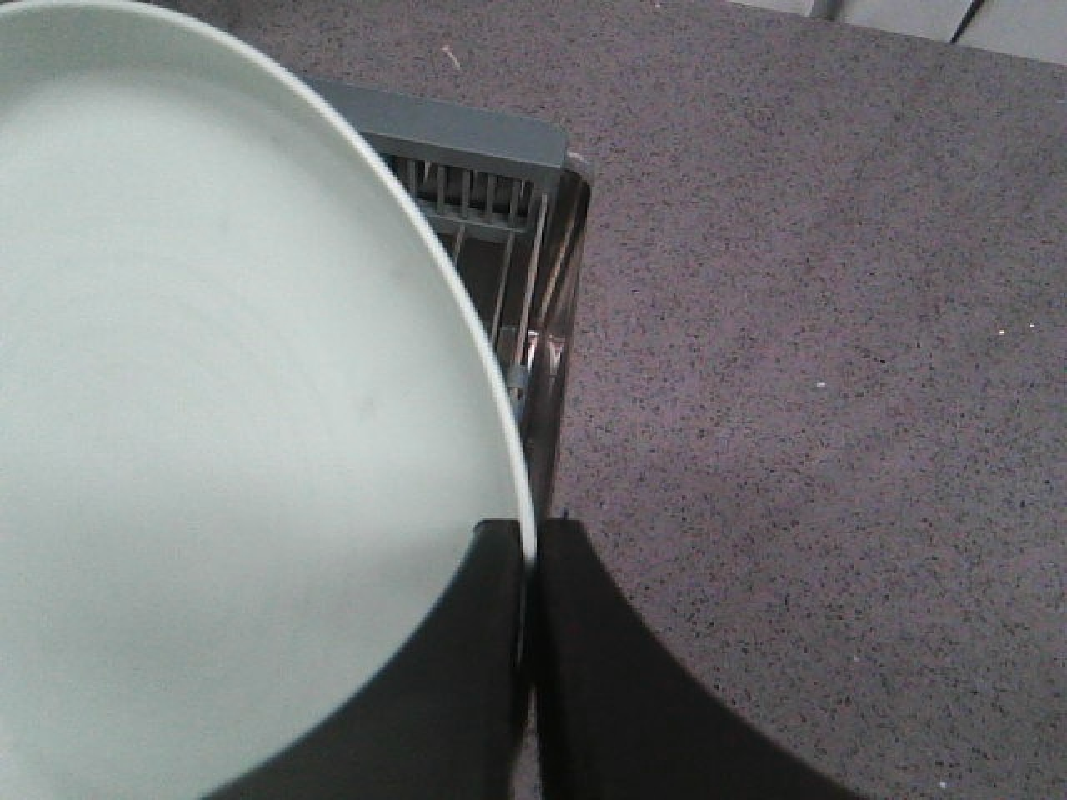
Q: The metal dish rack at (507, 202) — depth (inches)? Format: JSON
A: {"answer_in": 21.5}
